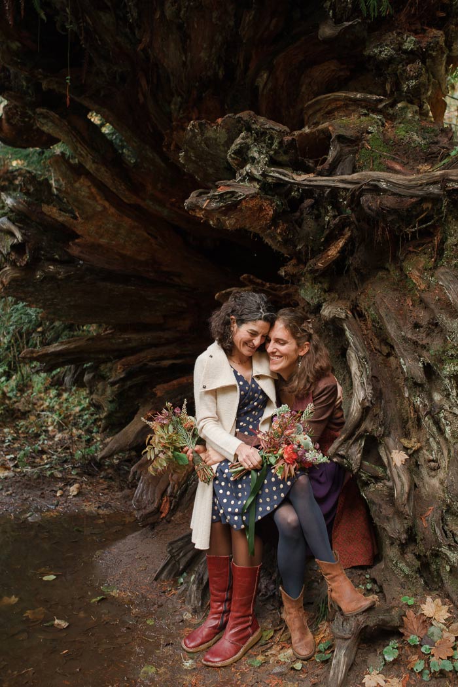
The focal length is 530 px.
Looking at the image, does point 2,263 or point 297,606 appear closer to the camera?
point 297,606

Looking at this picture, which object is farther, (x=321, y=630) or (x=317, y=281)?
(x=317, y=281)

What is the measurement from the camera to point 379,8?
4137 mm

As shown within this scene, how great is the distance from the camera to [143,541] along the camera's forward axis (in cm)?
509

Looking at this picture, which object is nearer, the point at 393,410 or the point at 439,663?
the point at 439,663

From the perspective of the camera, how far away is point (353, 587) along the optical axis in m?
3.24

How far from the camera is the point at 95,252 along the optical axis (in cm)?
562

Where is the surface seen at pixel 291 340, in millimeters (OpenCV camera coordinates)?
(427, -20, 3600)

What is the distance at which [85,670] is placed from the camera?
320 cm

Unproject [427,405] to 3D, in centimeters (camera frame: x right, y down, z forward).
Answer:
(120, 37, 319)

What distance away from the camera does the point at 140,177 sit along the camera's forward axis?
17.9 ft

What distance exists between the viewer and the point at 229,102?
15.9ft

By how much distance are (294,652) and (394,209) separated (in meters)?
2.88

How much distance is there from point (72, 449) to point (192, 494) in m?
2.48

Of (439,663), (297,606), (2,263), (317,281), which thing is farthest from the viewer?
(2,263)

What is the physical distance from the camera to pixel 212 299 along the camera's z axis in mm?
6504

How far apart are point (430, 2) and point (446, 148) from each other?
1.56m

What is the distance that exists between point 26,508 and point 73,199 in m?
3.23

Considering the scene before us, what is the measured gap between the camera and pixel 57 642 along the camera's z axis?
3.45 m

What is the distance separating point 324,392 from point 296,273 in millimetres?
1213

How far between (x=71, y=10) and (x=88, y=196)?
158 centimetres

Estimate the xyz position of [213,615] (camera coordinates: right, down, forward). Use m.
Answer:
(-0.11, 1.87, 3.62)

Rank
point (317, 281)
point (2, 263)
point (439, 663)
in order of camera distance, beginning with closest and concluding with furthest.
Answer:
point (439, 663) < point (317, 281) < point (2, 263)
